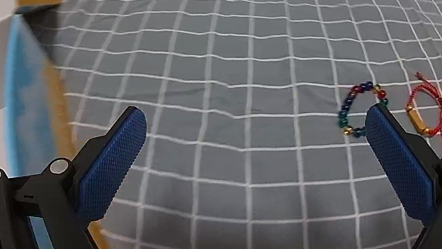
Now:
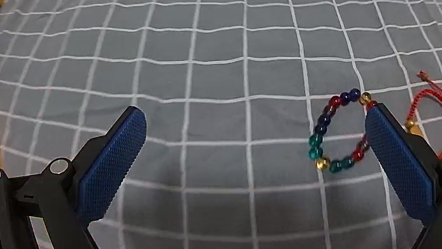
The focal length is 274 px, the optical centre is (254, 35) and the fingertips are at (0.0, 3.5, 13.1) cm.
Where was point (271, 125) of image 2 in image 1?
[311, 104]
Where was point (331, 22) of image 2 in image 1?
[351, 35]
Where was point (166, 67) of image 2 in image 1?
[232, 62]
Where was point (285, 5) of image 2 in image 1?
[317, 21]
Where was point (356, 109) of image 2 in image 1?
[369, 95]
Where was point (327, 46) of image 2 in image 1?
[348, 52]
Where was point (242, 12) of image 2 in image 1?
[285, 25]
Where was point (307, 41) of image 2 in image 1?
[334, 48]
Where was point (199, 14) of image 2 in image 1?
[254, 24]
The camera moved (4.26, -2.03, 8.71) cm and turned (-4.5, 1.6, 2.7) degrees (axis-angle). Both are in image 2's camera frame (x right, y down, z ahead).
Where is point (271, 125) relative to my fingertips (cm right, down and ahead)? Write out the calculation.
Same point in image 1: (311, 104)
Lens distortion: small
Without the rotation = (311, 104) rotated by (4.5, -1.6, -2.7) degrees = (305, 79)
Shift in y = 79 − 125 = -46 px
Pixels from centre = 79 − 35 = 44 px
Depth = (focal length × move down − pixels from centre × move ahead) ÷ shift = (274 × (-2.03) − 44 × 8.71) ÷ (-46) = (-556.22 − 383.24) ÷ (-46) = -939.46 ÷ (-46) = 20.4 cm
Right of the camera ≈ 1.3 cm
Down from the camera ≈ 7.0 cm
From the fingertips = (right, down, depth) − fingertips = (1.3, 7.0, 20.4) − (0.0, 3.5, 13.1) = (1.3, 3.5, 7.3) cm
If I closed now, would that point be between the fingertips? no
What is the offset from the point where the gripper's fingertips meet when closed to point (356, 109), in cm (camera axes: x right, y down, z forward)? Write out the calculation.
Same point in image 1: (369, 95)
Lens distortion: large, but it mostly cancels out here
Without the rotation = (369, 95) rotated by (4.5, -1.6, -2.7) degrees = (361, 67)
Shift in y = 67 − 109 = -42 px
Pixels from centre = 67 − 35 = 32 px
Depth = (focal length × move down − pixels from centre × move ahead) ÷ shift = (274 × (-2.03) − 32 × 8.71) ÷ (-42) = (-556.22 − 278.72) ÷ (-42) = -834.94 ÷ (-42) = 19.9 cm
Right of the camera ≈ 8.0 cm
Down from the camera ≈ 5.8 cm
From the fingertips = (right, down, depth) − fingertips = (8.0, 5.8, 19.9) − (0.0, 3.5, 13.1) = (8.0, 2.3, 6.8) cm
If I closed now, would that point be between the fingertips? no
